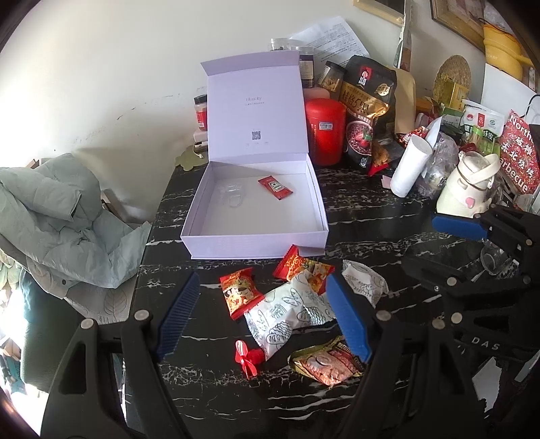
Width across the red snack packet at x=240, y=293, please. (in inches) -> 1.8 in
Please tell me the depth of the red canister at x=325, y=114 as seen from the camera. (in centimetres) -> 39.1 cm
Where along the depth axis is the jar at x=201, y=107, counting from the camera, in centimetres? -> 50.8 cm
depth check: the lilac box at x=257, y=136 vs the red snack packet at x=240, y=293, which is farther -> the lilac box
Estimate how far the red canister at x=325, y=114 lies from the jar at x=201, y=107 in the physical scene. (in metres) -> 0.340 m
